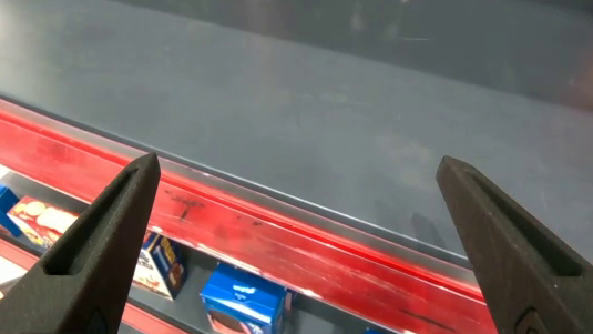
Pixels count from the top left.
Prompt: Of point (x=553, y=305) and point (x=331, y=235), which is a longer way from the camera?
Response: It would be point (x=331, y=235).

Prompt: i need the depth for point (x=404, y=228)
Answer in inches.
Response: Roughly 7.0 inches from the viewpoint.

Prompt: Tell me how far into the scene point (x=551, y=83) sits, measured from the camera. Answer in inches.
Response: Roughly 10.0 inches from the viewpoint.

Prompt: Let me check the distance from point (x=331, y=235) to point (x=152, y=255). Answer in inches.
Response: My estimate is 14.2 inches.

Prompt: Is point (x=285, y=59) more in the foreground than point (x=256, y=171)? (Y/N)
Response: N

